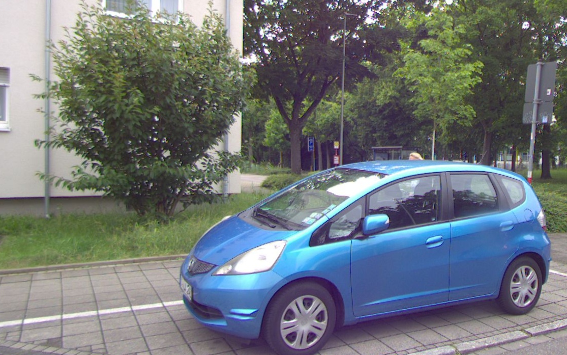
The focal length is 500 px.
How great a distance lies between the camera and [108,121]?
916 centimetres

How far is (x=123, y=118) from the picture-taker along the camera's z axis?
8.07 meters

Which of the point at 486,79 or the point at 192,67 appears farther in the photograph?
the point at 486,79

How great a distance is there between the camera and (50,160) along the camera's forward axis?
11531 millimetres

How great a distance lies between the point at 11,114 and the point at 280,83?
47.2 ft

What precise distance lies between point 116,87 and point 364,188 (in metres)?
4.81

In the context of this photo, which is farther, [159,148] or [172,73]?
[159,148]

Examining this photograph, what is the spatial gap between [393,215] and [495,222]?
107cm

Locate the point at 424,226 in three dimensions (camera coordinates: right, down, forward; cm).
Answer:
(128, 43, 445)

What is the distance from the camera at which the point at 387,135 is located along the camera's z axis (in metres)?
45.9

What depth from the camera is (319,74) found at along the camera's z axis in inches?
899

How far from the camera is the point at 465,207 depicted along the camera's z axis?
216 inches

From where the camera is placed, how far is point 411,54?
50.1 ft

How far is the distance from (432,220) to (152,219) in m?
5.87

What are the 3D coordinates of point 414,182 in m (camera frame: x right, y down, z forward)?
(1.36, 0.05, 5.05)

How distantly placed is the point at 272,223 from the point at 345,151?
67.1 meters

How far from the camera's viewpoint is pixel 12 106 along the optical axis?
36.7 feet

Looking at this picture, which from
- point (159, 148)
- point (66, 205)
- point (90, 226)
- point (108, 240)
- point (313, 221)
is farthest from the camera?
point (66, 205)

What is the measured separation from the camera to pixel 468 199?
5488 mm

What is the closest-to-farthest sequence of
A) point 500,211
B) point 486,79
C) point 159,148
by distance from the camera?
point 500,211 < point 159,148 < point 486,79

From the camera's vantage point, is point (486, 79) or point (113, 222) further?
point (486, 79)

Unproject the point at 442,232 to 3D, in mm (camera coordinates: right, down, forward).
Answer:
(1462, 490, 4471)

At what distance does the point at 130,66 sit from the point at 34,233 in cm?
297
